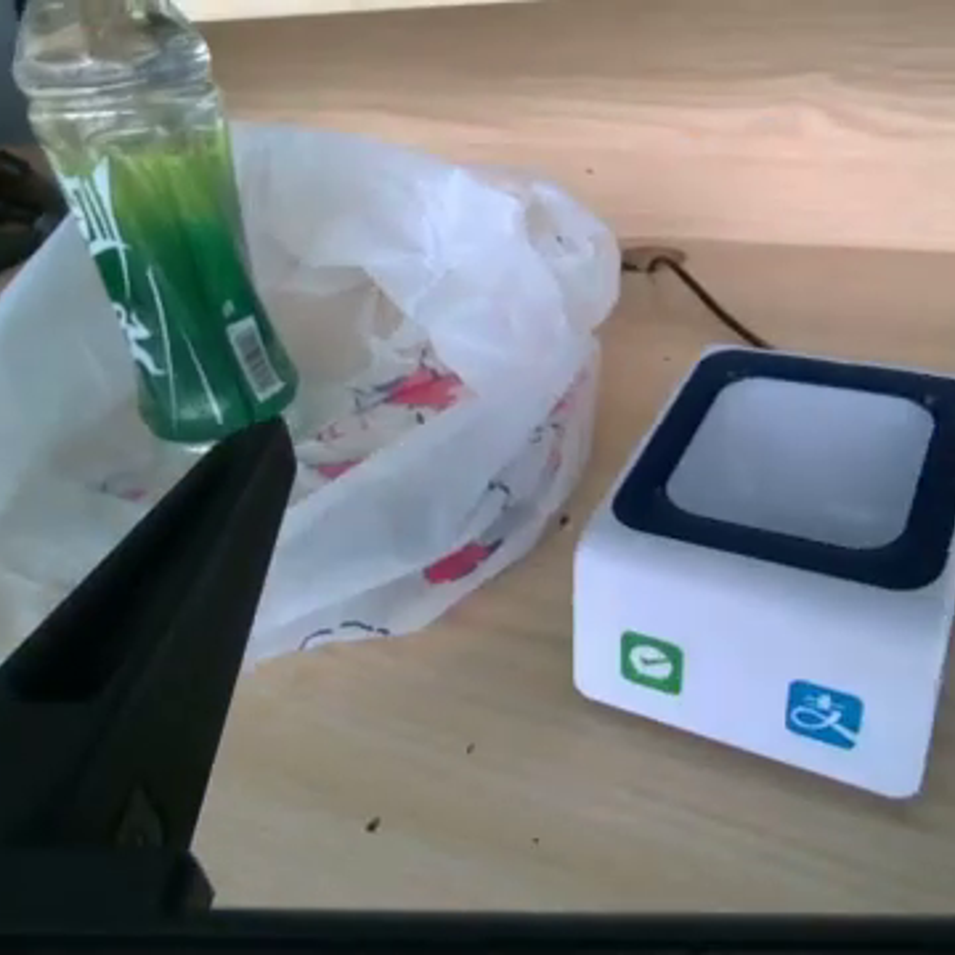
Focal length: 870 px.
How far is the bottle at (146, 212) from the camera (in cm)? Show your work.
True span ≈ 6.1 cm
Opposite edges: (84, 234), (234, 182)
Span in the image = √((234 - 84)² + (234 - 182)²) = 159 px
Depth = focal length × true span / span in the image = 870 × 6.1 / 159 = 33.4 cm
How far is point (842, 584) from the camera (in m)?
0.214
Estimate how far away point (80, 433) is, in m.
0.402
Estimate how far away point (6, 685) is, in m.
0.075
